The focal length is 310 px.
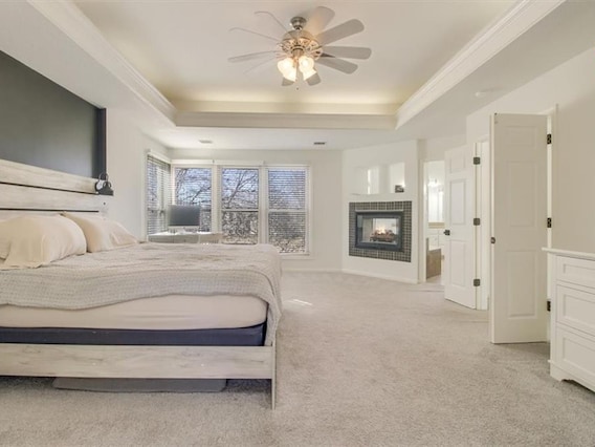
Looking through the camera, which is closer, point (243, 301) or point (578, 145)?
point (243, 301)

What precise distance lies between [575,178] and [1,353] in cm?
427

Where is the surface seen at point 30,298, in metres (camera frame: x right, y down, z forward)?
(-1.54, 0.43, 1.71)

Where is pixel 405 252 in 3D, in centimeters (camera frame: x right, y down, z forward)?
(185, 50, 536)

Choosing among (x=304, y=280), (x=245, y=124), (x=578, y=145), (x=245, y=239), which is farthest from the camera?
(x=245, y=239)

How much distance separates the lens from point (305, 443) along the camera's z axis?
1477 mm

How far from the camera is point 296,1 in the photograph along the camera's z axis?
2.38m

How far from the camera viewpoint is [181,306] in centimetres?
173

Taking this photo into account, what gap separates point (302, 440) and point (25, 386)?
69.7 inches

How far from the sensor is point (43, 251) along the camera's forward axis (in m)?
1.94

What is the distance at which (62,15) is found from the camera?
2088mm

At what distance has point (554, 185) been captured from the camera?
111 inches

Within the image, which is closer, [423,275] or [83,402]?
[83,402]

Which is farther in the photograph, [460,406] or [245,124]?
[245,124]

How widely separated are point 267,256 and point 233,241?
12.0 ft

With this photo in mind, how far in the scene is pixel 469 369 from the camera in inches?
87.9

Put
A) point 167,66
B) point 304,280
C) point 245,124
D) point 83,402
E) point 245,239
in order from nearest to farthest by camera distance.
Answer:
point 83,402 → point 167,66 → point 245,124 → point 304,280 → point 245,239

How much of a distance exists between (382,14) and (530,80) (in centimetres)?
166

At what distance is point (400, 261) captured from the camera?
541cm

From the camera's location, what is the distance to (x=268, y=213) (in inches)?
242

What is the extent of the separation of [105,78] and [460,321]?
4.27 m

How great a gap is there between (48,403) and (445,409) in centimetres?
226

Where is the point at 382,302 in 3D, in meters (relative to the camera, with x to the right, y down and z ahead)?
(1.08, 1.00, 3.95)
